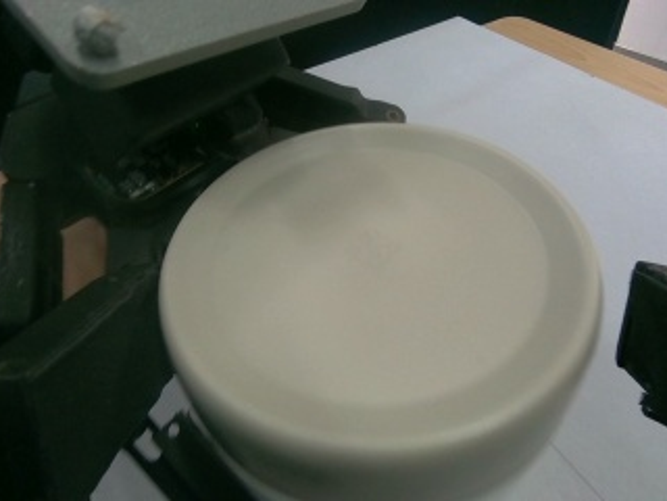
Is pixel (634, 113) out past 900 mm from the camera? Nope.
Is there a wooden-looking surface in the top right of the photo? Yes, a light brown wooden-looking surface shows there.
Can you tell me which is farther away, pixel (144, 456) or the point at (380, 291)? Pixel (144, 456).
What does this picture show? A round, off-white object with a raised rim is seen close up above a pale surface, with black gripper parts around it and a grey flat panel at the top left.
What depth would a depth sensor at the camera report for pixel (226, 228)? 87 mm.
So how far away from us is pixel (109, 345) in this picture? 70 mm.
